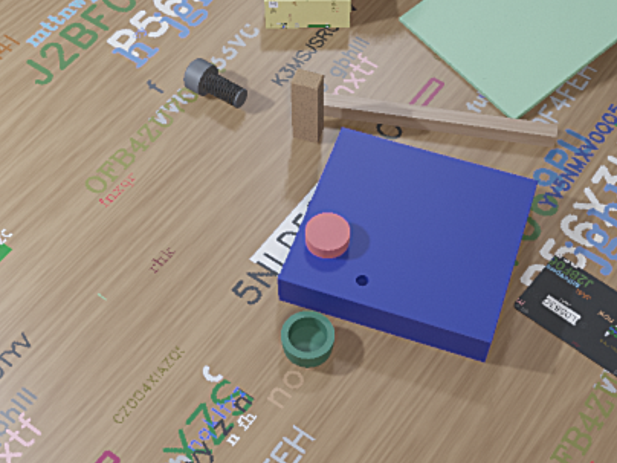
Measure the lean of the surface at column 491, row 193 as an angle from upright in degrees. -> 90°
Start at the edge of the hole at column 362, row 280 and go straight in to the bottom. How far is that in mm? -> 5 millimetres
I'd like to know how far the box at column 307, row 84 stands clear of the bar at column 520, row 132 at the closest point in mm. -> 10 millimetres
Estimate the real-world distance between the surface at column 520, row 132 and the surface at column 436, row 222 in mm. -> 112 millimetres
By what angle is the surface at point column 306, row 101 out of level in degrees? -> 90°
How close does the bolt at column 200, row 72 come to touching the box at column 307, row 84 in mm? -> 42 millimetres
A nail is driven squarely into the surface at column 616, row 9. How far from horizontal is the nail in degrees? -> 80°
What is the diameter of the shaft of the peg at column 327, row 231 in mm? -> 29 millimetres
